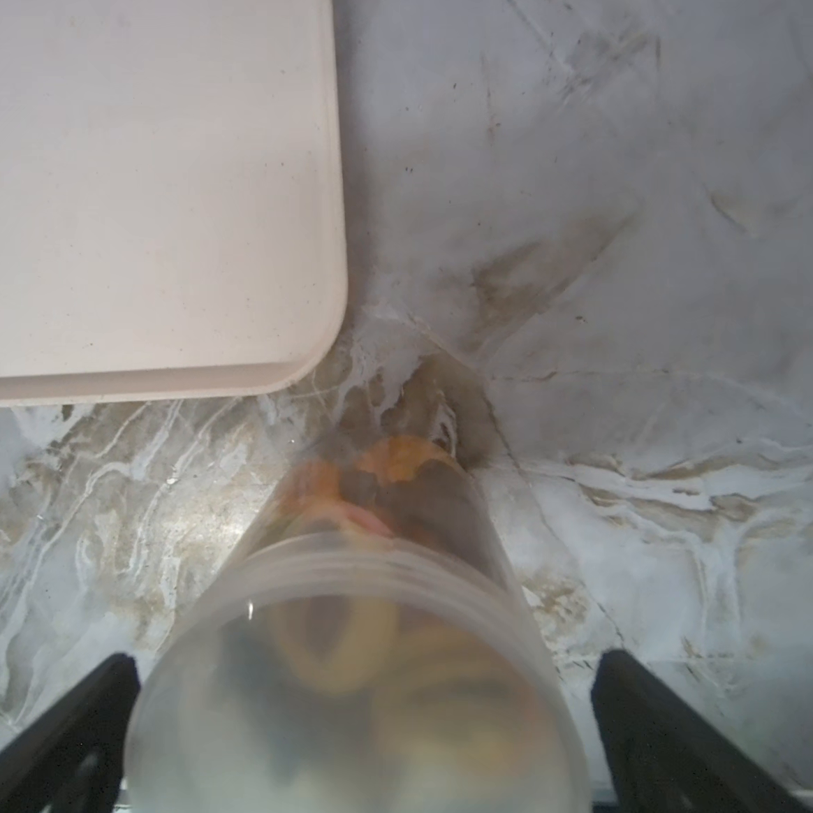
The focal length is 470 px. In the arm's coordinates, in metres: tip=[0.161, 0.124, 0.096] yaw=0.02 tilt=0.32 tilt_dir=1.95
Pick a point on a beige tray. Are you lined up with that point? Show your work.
Beige tray: pixel (26, 190)
Going straight down, the gripper lands at: (371, 677)
Offset right in the picture ≈ -0.135 m
Offset up in the picture ≈ 0.109 m
Picture right, in the arm's axes = (cos(yaw), sin(yaw)) = (cos(0.02), sin(0.02)) = (1.000, 0.020)
Picture up, in the arm's axes = (-sin(yaw), cos(yaw)) = (-0.020, 1.000)
Move = offset right × picture right + offset up × picture up = -0.135 × (1.000, 0.020) + 0.109 × (-0.020, 1.000) = (-0.137, 0.106) m
New position = tip + move = (0.161, 0.124) + (-0.137, 0.106) = (0.024, 0.230) m
Distance to move = √((-0.137)² + 0.106²) = 0.173 m
Lined up (within 0.02 m)? 0.173 ≥ 0.02, so no
